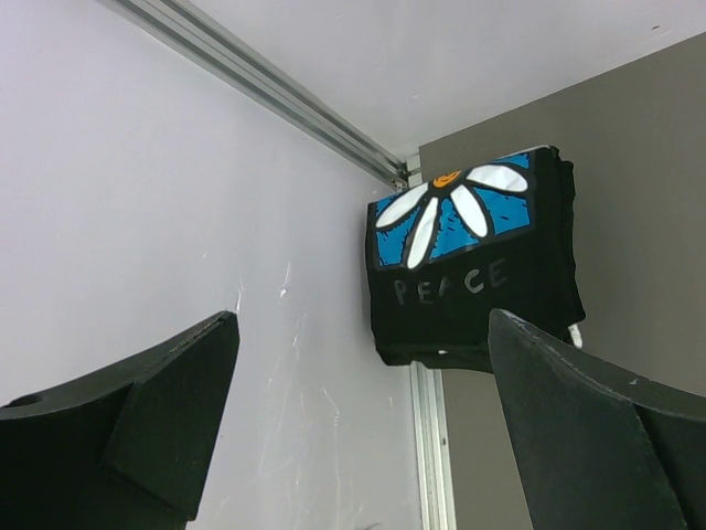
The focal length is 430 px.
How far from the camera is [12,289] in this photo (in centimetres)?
25.9

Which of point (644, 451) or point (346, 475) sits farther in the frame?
point (346, 475)

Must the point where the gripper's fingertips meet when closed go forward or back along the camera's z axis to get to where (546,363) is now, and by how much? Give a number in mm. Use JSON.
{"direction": "back", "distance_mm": 49}

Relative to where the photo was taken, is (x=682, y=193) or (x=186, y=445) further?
(x=682, y=193)

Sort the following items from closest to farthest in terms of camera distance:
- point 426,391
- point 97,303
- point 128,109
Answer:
point 97,303 → point 128,109 → point 426,391

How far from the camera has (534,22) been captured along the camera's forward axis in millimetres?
416

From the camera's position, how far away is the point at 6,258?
259mm

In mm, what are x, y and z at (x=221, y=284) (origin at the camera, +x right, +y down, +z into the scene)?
(-122, 17, 382)

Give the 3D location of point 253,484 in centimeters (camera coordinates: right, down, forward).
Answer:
(-9.1, 18.8, 36.9)

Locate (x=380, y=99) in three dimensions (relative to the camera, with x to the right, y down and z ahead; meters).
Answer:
(0.026, -0.200, 0.519)

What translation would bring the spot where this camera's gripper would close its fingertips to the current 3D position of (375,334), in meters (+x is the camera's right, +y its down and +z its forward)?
(0.020, 0.064, 0.377)

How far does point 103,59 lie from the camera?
33.2cm

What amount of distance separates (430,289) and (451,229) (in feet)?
0.234

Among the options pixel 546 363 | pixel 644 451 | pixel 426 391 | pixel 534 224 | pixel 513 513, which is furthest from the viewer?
pixel 426 391

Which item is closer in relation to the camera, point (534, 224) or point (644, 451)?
point (644, 451)

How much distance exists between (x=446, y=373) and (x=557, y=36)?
38.7 cm

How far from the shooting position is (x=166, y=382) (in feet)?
0.318

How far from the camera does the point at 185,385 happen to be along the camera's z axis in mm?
107

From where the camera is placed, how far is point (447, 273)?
0.474 metres

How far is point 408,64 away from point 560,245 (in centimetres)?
24.8

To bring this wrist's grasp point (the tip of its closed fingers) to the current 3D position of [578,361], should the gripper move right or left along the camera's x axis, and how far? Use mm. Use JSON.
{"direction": "right", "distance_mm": 49}

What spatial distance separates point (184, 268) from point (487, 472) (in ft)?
1.254

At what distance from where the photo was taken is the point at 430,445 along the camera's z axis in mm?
552

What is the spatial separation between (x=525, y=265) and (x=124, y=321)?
0.354m

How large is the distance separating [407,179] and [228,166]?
308 mm

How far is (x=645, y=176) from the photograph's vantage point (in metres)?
0.437

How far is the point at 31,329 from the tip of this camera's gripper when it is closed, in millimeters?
233
